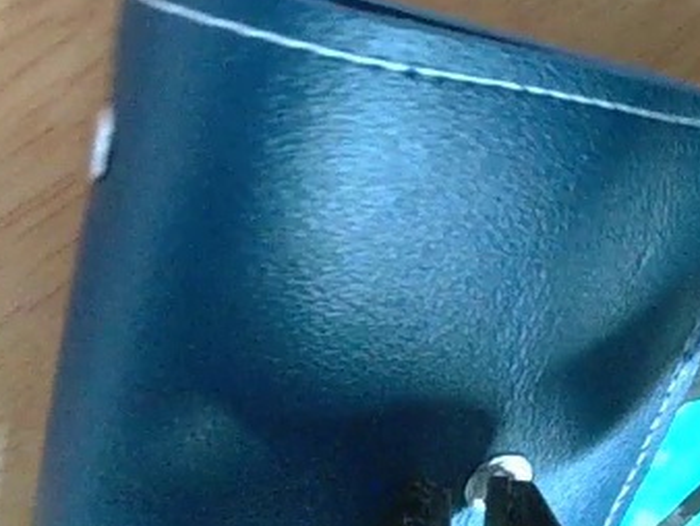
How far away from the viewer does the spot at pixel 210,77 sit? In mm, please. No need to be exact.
Approximately 64 mm.

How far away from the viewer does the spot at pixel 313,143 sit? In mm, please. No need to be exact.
Approximately 67 mm.

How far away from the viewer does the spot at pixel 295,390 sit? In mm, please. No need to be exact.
Approximately 80 mm.

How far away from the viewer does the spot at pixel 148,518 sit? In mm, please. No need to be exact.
Approximately 84 mm.

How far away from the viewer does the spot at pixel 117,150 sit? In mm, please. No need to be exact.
Approximately 71 mm.

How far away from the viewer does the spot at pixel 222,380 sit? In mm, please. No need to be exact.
Approximately 77 mm.

